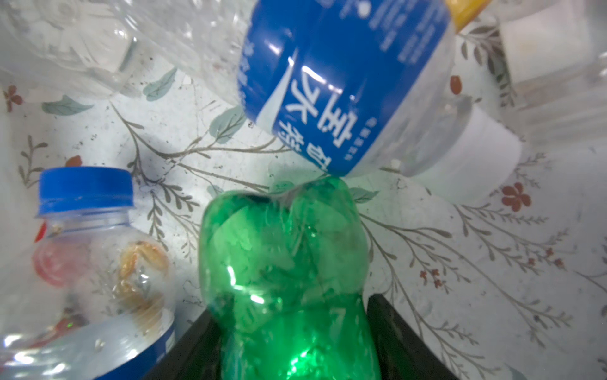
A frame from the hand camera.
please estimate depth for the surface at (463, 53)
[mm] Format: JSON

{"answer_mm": 111}

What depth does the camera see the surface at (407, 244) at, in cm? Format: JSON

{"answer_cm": 11.3}

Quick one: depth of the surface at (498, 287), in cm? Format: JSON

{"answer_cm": 11.0}

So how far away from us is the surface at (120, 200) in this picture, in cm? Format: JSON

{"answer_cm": 9.5}

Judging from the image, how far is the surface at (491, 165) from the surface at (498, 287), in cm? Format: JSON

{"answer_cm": 8.3}

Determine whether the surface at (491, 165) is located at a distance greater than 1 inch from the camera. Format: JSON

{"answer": true}

